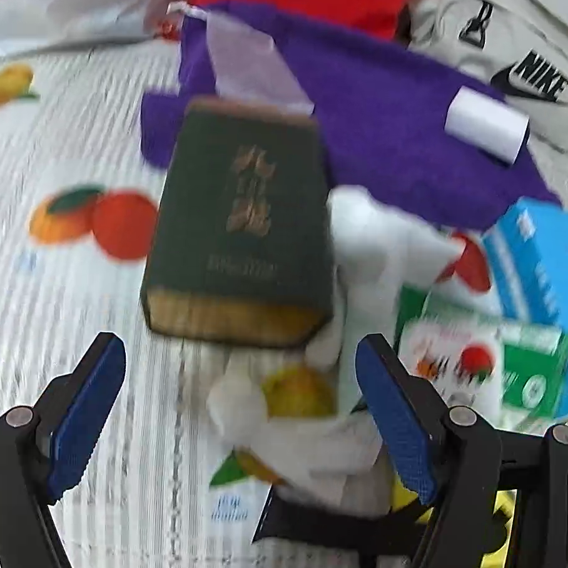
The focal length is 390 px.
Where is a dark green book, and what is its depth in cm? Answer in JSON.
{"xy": [241, 218], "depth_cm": 16.3}
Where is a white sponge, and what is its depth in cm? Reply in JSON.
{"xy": [488, 130], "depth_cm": 29.6}
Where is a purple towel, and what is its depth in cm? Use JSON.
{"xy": [373, 117], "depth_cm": 31.7}
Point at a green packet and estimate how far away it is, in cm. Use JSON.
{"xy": [485, 368], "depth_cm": 16.5}
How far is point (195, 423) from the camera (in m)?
0.17
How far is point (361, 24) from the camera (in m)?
0.35
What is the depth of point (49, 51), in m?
0.31
